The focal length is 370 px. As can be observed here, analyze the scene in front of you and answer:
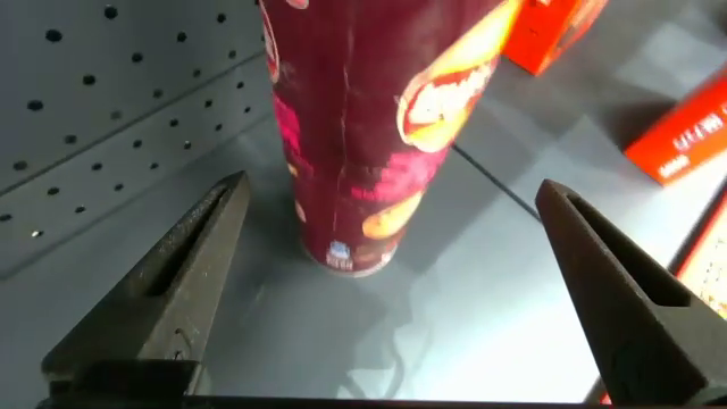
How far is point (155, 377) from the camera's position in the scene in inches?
2.46

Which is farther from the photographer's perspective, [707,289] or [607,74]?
[607,74]

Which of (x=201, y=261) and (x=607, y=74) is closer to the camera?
(x=201, y=261)

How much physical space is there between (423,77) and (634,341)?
0.074 m

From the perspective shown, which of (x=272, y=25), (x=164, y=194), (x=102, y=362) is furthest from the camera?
(x=164, y=194)

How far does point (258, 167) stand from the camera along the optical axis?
0.806 feet

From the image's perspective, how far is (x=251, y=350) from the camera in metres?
0.199

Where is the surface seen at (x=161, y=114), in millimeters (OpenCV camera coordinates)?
(-105, -52, 200)

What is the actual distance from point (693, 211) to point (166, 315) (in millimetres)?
349

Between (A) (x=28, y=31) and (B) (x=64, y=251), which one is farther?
(B) (x=64, y=251)

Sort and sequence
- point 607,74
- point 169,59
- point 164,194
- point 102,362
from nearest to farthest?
point 102,362 < point 169,59 < point 164,194 < point 607,74

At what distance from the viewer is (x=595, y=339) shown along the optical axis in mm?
94

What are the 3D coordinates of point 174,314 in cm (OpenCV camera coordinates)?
(-3.8, 2.1, 7.8)

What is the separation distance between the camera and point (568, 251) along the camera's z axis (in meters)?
0.107

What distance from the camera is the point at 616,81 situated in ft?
1.081

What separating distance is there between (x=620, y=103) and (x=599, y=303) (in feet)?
0.985

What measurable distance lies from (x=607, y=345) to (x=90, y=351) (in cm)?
11.0

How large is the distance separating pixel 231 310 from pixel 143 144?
103 millimetres

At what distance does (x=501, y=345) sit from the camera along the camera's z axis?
0.214 metres

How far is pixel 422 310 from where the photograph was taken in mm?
218

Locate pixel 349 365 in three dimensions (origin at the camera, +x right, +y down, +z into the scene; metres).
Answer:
(-0.005, 0.082, 0.201)

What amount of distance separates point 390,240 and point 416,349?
71 millimetres

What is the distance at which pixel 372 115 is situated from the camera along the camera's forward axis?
3.78 inches
